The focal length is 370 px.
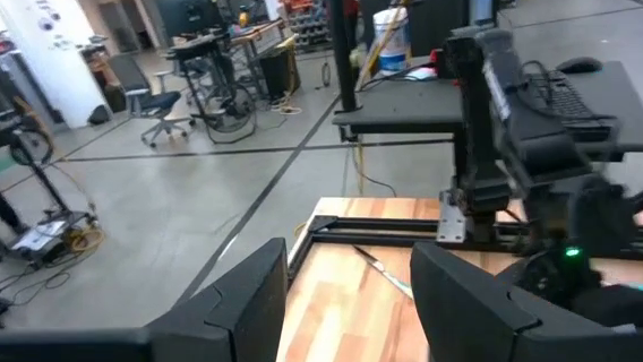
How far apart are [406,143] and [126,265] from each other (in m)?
2.331

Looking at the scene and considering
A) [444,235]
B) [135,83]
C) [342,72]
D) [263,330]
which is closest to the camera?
[263,330]

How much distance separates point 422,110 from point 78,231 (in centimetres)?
301.0

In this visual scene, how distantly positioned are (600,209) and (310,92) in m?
4.750

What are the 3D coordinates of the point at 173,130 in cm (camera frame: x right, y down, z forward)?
(-192.1, -65.5, 473.6)

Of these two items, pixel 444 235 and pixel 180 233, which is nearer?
pixel 444 235

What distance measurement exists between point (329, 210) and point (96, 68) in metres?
5.893

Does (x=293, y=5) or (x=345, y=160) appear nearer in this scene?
(x=345, y=160)

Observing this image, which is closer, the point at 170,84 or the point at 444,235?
the point at 444,235

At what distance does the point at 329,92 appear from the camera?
15.607 ft

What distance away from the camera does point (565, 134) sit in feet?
1.462

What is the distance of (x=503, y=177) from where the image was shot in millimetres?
654

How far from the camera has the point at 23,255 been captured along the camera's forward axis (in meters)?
2.549

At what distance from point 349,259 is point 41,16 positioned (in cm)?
608.6

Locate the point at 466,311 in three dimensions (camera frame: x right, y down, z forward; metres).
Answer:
(0.029, 0.026, 0.073)

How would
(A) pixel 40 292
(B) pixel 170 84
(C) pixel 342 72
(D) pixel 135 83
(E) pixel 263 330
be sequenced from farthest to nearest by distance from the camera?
(B) pixel 170 84
(D) pixel 135 83
(A) pixel 40 292
(C) pixel 342 72
(E) pixel 263 330

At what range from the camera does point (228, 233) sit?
2.529 m

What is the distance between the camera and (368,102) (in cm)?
117.4

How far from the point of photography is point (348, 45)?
103.1cm

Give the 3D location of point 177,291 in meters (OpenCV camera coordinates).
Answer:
(-0.855, 0.653, 2.132)

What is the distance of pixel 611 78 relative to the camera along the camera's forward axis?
1.112 m

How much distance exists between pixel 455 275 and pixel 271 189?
288.5 cm

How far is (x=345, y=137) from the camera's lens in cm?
120.2
